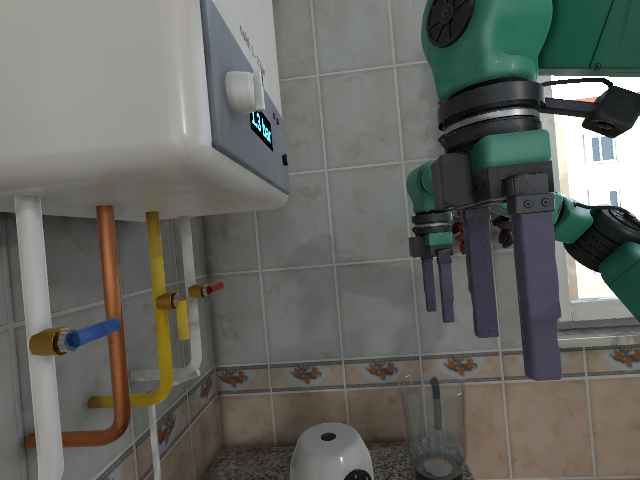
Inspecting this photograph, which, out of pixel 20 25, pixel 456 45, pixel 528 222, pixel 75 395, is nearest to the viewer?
pixel 528 222

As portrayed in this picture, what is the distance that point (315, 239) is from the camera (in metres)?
0.950

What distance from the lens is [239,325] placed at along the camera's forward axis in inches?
38.22

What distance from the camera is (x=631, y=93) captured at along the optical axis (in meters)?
0.234

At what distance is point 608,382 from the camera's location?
0.888 meters

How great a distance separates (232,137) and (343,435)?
2.058ft

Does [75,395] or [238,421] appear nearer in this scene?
[75,395]

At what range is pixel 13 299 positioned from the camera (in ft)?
1.392

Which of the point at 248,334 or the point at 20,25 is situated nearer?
the point at 20,25

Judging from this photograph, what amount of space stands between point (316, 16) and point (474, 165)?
2.924 ft

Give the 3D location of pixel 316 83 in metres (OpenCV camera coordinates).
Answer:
(-0.009, -0.411, 0.946)

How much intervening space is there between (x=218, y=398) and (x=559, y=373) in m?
0.944

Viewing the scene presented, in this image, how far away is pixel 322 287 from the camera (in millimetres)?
950

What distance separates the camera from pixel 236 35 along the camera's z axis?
381 mm

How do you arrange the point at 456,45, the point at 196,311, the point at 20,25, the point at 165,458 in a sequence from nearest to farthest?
the point at 456,45
the point at 20,25
the point at 196,311
the point at 165,458

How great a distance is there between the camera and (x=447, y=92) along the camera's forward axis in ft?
0.840

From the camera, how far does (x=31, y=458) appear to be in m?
0.429

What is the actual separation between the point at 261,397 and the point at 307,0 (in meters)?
1.061

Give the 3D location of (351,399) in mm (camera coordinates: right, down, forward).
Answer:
(83, 419, 945)

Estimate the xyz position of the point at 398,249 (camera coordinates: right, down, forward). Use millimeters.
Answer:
(203, 25, 931)

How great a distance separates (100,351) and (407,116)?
2.737ft

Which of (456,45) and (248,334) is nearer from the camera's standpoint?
(456,45)

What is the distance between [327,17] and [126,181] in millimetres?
861
